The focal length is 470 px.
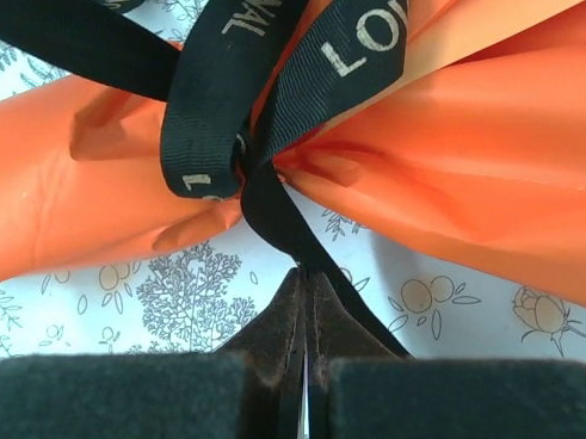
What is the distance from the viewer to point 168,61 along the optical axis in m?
0.12

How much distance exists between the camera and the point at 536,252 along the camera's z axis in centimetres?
11.2

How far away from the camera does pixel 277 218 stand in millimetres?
153

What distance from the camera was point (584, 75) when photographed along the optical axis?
0.362ft

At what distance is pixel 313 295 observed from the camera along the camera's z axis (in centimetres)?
11.9

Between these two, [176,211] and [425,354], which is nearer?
[176,211]

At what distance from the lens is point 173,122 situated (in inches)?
4.84

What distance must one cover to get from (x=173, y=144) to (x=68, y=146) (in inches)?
1.45

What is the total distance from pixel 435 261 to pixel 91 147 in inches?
4.91

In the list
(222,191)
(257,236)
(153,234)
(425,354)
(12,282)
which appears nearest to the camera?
(222,191)

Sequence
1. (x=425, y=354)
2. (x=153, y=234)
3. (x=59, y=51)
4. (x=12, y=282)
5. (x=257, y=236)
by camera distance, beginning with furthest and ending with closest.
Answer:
(x=12, y=282), (x=257, y=236), (x=425, y=354), (x=153, y=234), (x=59, y=51)

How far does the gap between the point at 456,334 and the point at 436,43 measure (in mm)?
105

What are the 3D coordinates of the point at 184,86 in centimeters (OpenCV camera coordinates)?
(-2.8, -3.4, 12.2)

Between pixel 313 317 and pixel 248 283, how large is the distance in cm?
9.5

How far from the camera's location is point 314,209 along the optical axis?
0.19 meters

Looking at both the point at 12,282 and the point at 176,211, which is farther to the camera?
the point at 12,282

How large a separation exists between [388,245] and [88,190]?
0.11 metres

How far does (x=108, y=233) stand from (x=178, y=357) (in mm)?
120

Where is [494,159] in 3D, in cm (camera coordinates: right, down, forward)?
(5.3, -1.6, 12.1)

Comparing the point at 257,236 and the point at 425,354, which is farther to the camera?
the point at 257,236

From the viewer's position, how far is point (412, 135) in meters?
0.13

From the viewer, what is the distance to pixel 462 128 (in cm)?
12.3

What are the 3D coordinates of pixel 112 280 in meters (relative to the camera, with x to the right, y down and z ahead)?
(-0.079, 0.027, 0.210)
